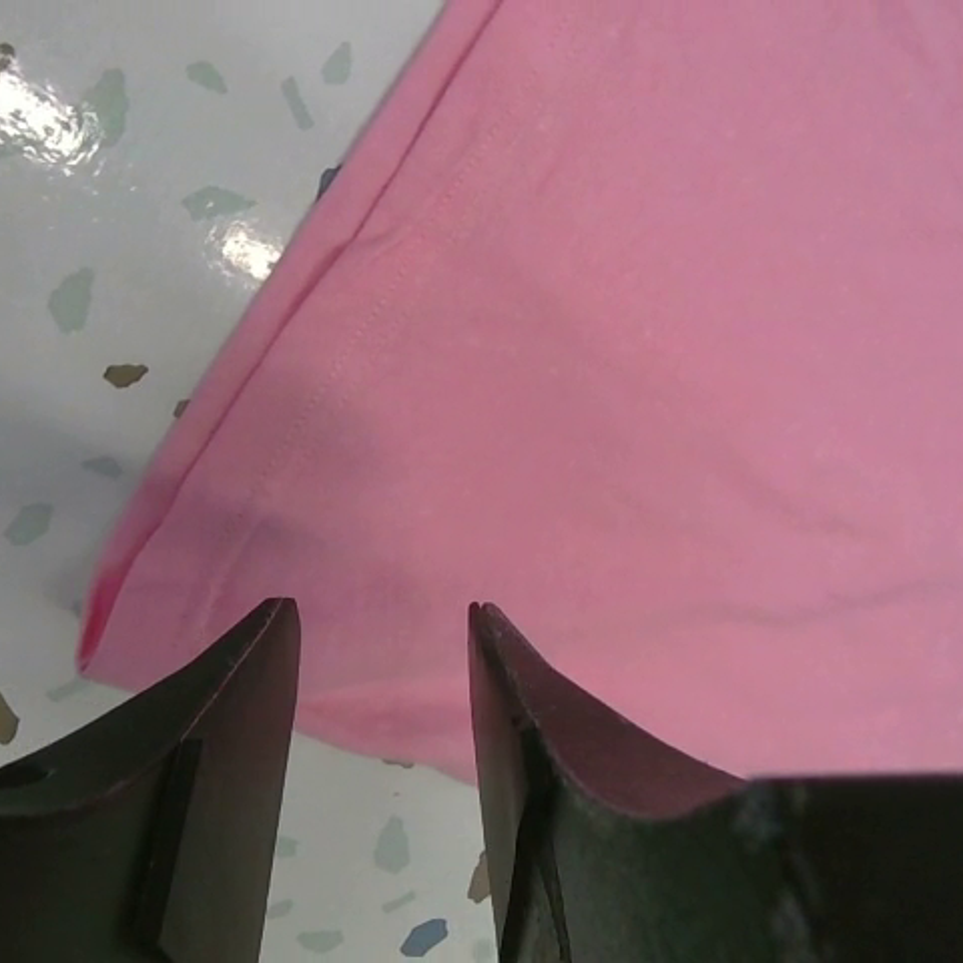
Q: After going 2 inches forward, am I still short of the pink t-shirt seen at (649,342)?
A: yes
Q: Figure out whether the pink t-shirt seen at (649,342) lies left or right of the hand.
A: right
